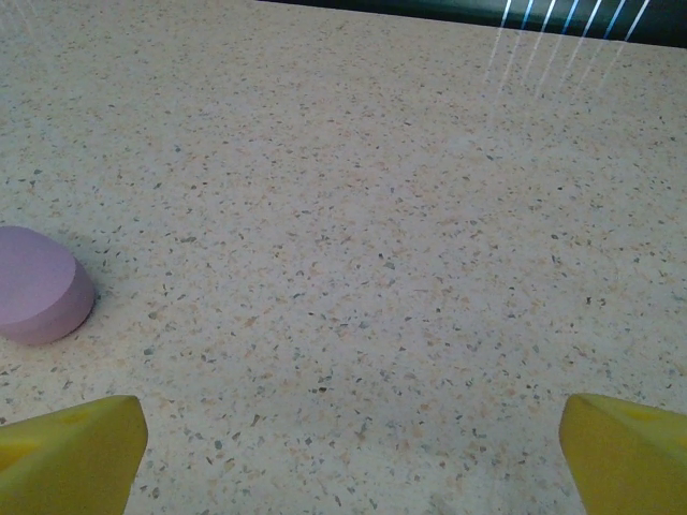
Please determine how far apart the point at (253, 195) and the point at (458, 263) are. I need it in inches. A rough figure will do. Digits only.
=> 5
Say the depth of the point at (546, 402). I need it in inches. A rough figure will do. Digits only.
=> 7
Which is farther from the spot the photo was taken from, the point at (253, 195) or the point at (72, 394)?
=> point at (253, 195)
